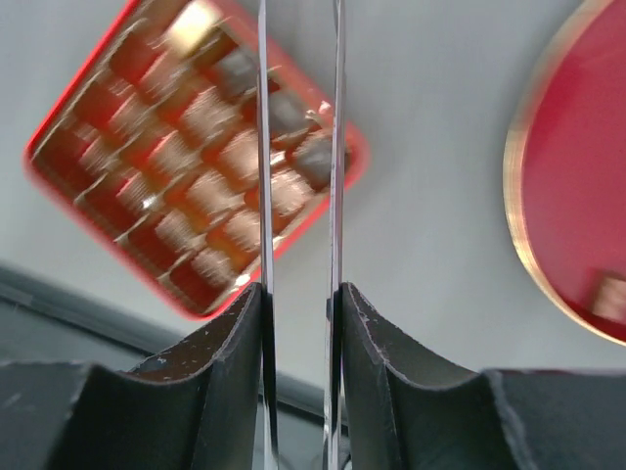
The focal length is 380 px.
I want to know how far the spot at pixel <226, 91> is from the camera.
286 mm
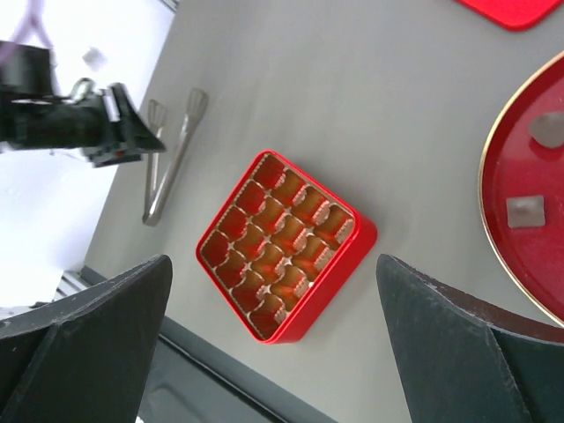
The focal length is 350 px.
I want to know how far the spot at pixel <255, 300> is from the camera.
442 mm
